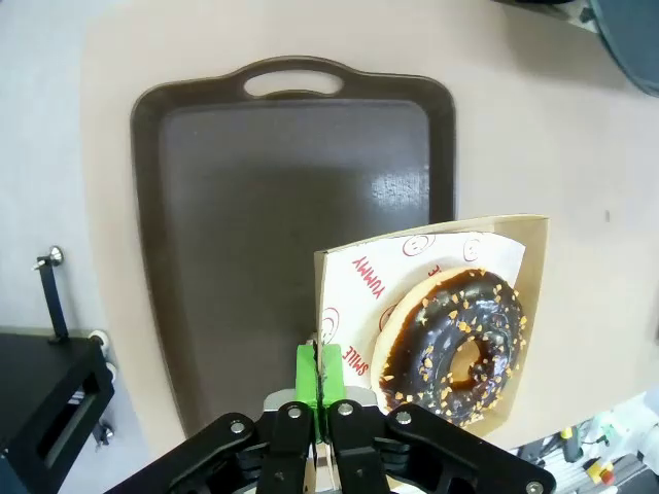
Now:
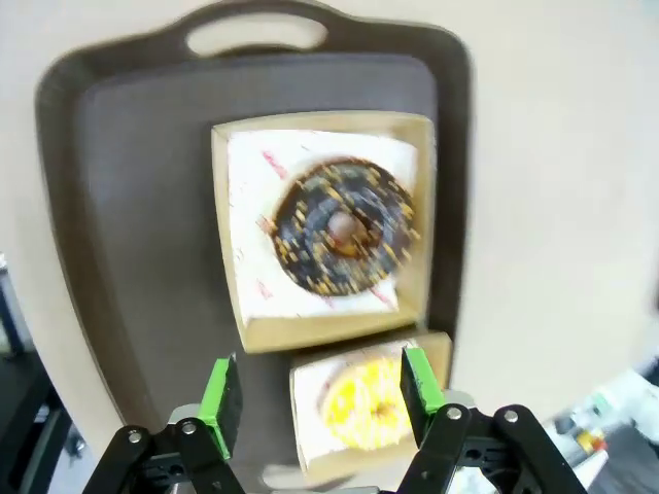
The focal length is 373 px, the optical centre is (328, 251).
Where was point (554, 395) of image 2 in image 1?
[548, 408]
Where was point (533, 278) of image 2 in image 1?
hidden
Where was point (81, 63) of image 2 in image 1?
[166, 96]
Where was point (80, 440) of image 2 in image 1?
[109, 429]
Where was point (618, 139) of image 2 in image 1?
[607, 169]
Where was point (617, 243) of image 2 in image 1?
[609, 266]
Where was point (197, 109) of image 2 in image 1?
[248, 135]
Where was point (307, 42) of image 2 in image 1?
[329, 90]
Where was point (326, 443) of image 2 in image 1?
hidden
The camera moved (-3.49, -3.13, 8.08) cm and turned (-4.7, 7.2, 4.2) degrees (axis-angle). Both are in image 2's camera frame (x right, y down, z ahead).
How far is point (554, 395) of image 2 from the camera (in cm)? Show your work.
Same point in image 1: (548, 408)
Lens distortion: too large to triangulate
Estimated depth ≈ 43.2 cm
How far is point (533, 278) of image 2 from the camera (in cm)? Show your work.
Same point in image 1: hidden, so can't triangulate
Estimated depth ≈ 34.0 cm
